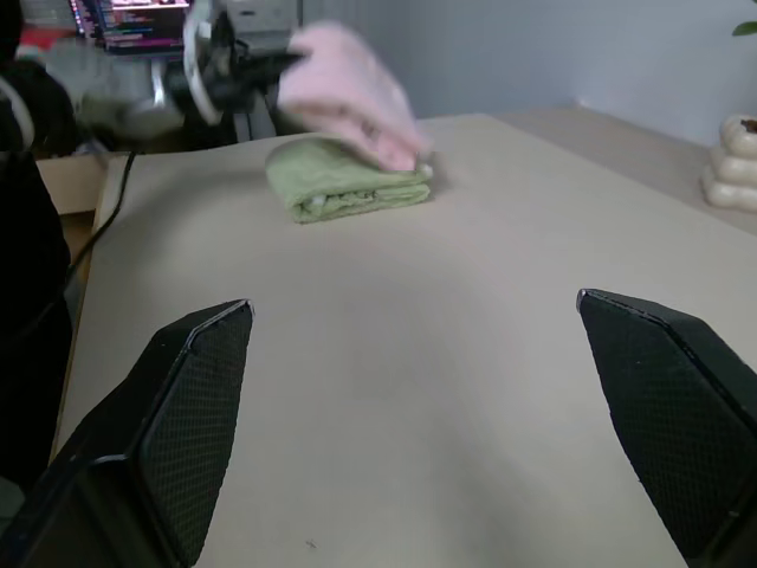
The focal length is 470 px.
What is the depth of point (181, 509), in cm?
6.4
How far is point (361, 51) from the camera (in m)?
0.488
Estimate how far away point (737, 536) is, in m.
0.061
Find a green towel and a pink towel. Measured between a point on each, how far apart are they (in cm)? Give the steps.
Green towel: at (324, 184), depth ≈ 47.2 cm
Pink towel: at (340, 91), depth ≈ 44.2 cm
Gap across the image ≈ 8.4 cm
Depth gap = 47.2 − 44.2 = 3.0 cm
Straight-line distance = √(gap across the image² + depth gap²) = √(8.4² + 3.0²) = 8.9 cm
